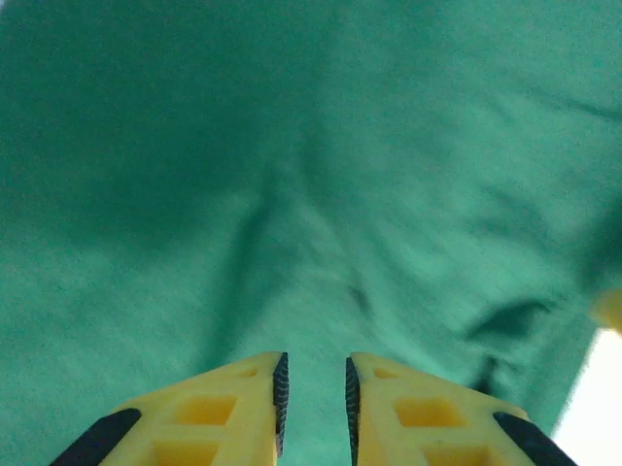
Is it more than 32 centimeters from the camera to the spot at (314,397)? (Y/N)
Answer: N
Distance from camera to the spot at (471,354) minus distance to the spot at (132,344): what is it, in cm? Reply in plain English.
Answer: About 6.1 centimeters.
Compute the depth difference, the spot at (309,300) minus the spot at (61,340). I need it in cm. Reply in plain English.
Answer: 2.9 centimeters farther.
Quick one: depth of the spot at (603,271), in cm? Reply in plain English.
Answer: 20.7 centimeters from the camera.
